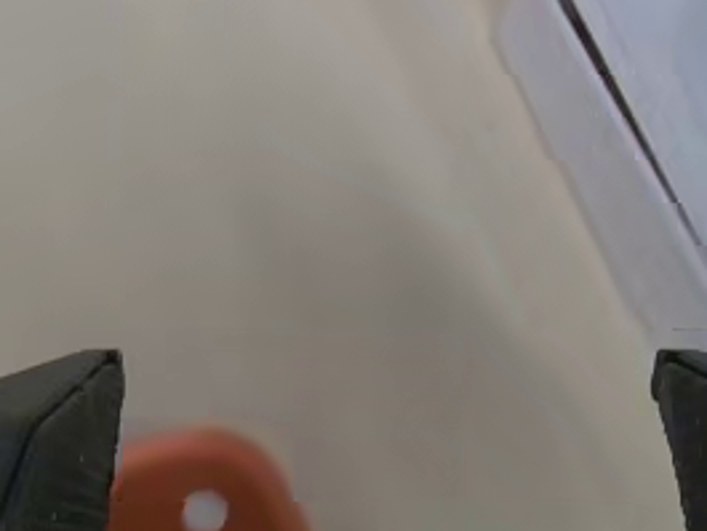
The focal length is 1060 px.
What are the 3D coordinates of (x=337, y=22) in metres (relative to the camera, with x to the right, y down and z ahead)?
(-0.003, -0.049, 0.214)

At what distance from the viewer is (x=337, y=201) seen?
0.191m

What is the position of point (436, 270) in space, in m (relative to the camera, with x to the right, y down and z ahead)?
(0.014, 0.001, 0.187)

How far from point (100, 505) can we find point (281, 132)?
0.371 feet

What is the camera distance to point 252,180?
188 mm

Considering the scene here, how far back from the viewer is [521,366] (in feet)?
0.589

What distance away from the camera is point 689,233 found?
7.69 inches

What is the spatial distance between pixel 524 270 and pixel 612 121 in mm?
35

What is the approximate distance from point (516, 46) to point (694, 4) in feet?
0.128

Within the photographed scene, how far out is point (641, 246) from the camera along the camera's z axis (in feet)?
0.650

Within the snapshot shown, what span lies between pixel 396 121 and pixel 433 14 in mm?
31

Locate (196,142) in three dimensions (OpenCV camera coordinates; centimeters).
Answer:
(-2.9, -2.2, 19.0)

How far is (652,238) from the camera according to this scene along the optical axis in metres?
0.199

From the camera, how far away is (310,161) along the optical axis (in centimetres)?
19.4

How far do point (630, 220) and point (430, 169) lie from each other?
3.9 cm

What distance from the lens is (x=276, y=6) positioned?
212 mm

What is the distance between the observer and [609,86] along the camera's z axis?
20.4 centimetres
